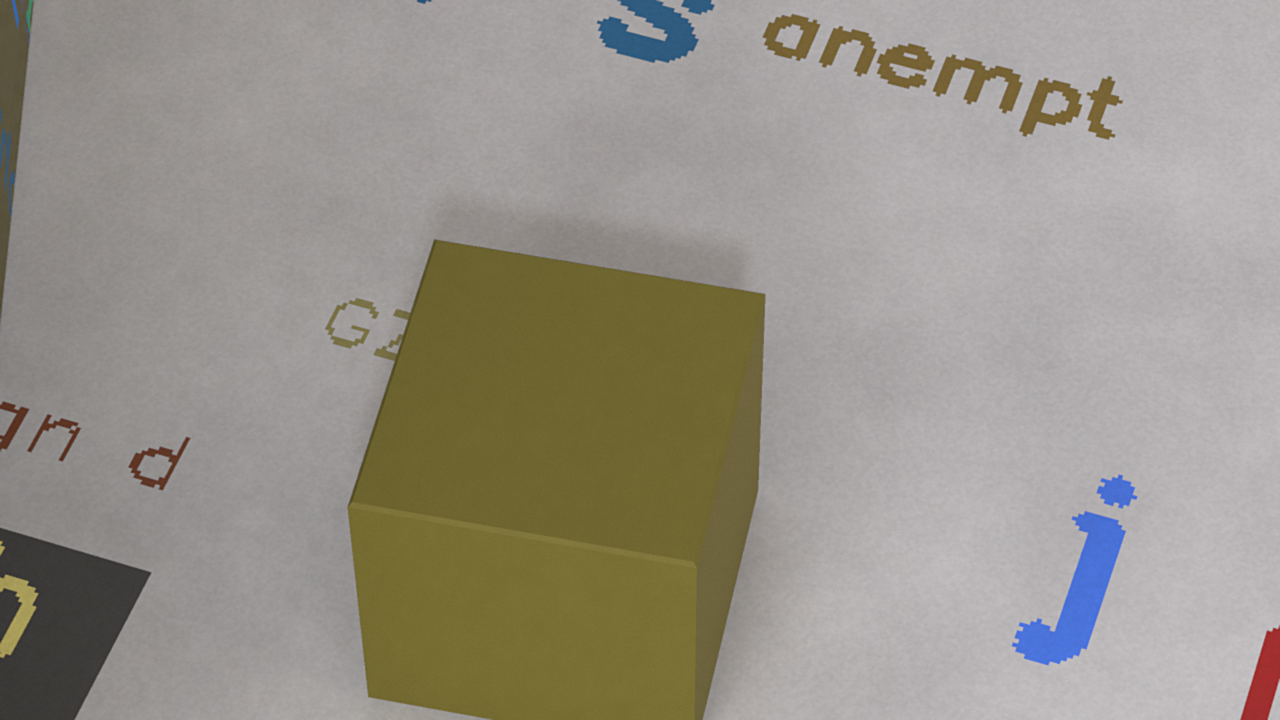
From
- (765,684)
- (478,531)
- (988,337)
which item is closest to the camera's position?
(478,531)

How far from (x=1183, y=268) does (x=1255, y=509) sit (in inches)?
1.70

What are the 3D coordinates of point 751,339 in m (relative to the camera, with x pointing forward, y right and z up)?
(0.481, 0.014, 0.003)

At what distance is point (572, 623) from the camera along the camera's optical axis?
0.47m

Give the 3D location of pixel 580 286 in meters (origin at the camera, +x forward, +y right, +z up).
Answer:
(0.486, -0.008, 0.009)

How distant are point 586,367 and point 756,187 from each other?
0.08 meters

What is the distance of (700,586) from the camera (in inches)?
18.39

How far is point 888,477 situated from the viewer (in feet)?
1.71

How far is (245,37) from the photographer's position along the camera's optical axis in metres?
0.57

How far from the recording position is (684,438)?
18.54 inches

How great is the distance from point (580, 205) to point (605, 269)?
0.07m

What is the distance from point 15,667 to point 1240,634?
0.16m

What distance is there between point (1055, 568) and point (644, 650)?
0.07m

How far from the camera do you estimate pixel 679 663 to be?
477 mm

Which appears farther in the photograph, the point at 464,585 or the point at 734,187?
the point at 734,187

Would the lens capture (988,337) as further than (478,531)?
Yes

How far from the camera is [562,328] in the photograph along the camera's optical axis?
18.97 inches

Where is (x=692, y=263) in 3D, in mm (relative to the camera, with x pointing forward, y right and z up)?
(545, 8, 14)

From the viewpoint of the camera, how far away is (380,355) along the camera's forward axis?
1.755ft

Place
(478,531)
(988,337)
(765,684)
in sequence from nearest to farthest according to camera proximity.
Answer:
(478,531)
(765,684)
(988,337)

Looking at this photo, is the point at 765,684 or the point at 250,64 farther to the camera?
the point at 250,64

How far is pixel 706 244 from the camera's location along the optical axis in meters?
0.55

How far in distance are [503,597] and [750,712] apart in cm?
4.3
